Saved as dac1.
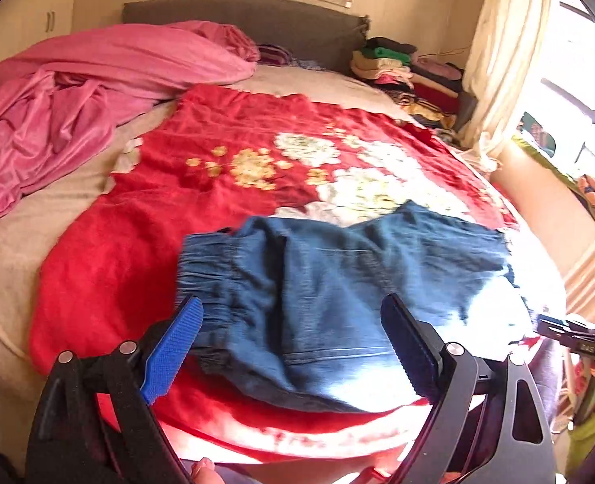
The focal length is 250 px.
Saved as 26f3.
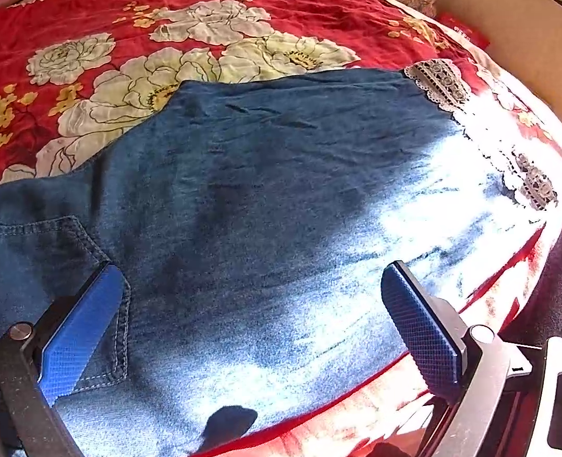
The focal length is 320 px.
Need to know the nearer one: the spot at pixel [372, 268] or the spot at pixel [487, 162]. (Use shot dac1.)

the spot at pixel [372, 268]

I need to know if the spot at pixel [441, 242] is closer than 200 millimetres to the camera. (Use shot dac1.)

no

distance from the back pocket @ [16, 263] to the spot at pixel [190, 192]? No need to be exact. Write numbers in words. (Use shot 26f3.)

one hundred thirteen millimetres

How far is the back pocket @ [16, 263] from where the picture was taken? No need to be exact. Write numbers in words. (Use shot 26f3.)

one hundred thirty-two millimetres

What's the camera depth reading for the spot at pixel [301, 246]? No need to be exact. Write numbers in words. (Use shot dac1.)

one hundred ninety-two millimetres

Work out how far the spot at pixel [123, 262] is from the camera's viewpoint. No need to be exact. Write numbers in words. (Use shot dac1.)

one hundred eighty-four millimetres

